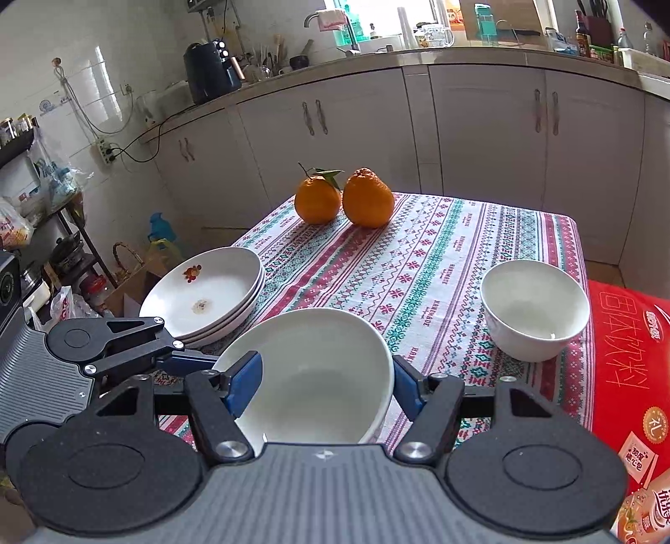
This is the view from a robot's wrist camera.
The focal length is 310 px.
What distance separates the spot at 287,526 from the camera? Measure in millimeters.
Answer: 35
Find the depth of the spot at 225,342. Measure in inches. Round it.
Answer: 14
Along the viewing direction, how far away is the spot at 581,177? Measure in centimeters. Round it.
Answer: 72
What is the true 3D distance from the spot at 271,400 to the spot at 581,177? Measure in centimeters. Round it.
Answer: 113
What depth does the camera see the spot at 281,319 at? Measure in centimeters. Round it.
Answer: 18
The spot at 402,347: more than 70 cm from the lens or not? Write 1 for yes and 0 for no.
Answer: 0
